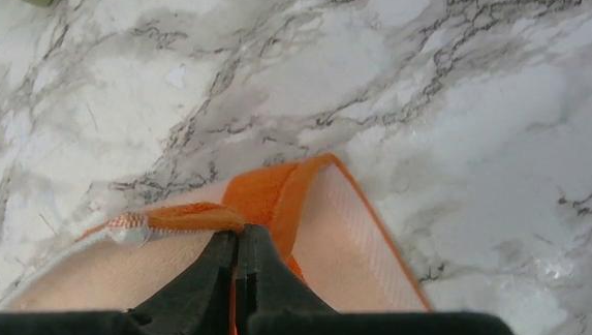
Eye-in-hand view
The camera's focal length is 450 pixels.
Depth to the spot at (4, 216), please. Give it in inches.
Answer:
12.3 in
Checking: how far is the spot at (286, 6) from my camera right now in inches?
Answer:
10.4 in
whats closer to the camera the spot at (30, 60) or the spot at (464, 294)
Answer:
the spot at (464, 294)
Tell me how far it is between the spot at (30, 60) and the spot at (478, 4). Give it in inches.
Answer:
11.6 in
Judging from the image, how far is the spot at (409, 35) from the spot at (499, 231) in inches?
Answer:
4.4 in
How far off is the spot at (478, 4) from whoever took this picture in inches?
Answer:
9.4 in
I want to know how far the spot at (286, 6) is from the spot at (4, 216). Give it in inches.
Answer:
9.9 in
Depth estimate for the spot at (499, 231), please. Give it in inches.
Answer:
9.2 in
